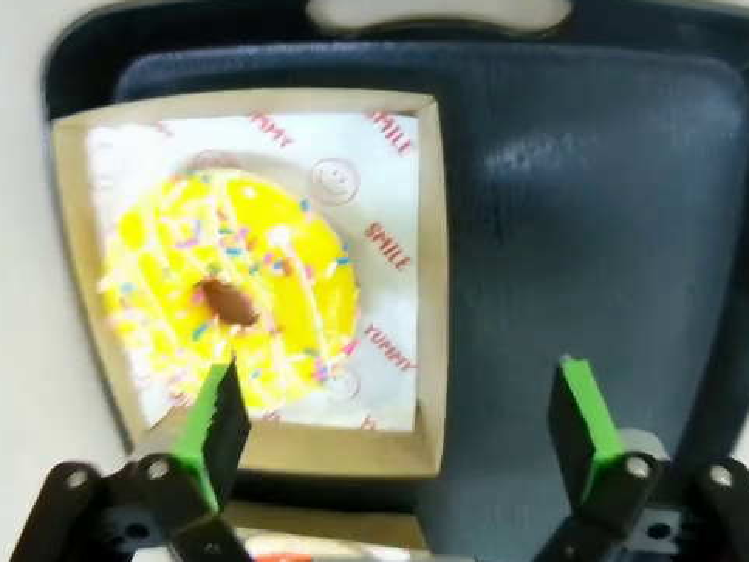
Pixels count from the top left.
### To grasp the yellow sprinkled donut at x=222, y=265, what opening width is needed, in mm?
93 mm

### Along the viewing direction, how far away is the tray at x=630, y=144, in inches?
7.5 in

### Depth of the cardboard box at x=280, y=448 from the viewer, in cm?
22.3 cm

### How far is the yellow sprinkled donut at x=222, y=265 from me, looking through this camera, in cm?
18.7 cm

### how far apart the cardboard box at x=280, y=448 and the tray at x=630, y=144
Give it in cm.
18.5 cm

